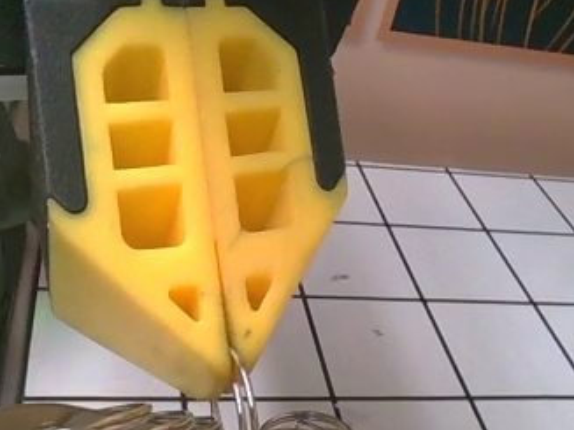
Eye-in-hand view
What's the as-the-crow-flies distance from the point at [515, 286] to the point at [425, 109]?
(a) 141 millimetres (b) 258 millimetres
b

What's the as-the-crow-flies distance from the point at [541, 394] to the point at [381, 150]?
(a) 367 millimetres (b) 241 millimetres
a

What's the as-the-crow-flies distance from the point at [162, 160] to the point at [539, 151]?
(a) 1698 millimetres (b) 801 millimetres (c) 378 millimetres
b

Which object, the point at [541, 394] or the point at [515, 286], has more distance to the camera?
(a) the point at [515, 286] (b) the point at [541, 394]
a

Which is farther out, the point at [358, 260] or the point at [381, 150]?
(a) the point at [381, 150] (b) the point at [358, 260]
a

